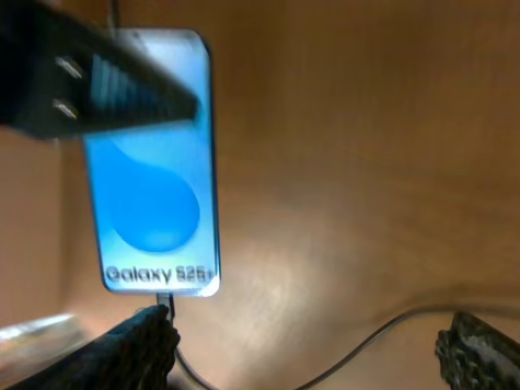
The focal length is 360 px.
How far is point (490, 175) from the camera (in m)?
0.232
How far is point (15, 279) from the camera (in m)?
0.709
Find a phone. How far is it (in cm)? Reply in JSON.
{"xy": [152, 182], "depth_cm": 20.4}
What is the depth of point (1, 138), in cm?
67.5
